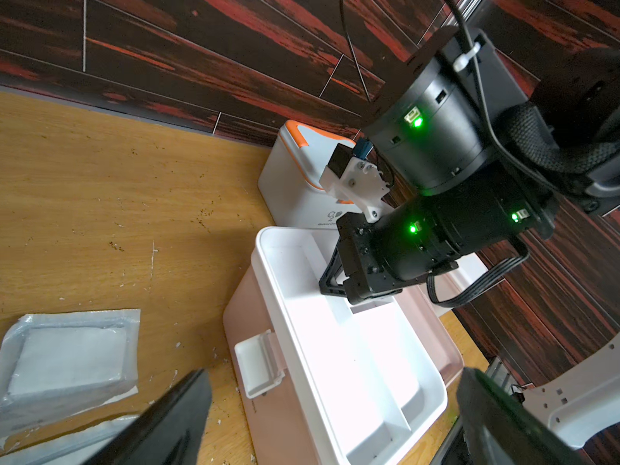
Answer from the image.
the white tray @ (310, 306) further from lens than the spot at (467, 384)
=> yep
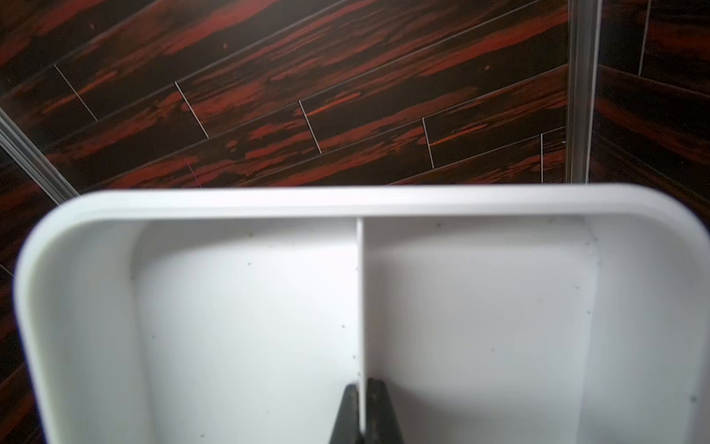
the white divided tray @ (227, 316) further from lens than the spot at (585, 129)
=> nope
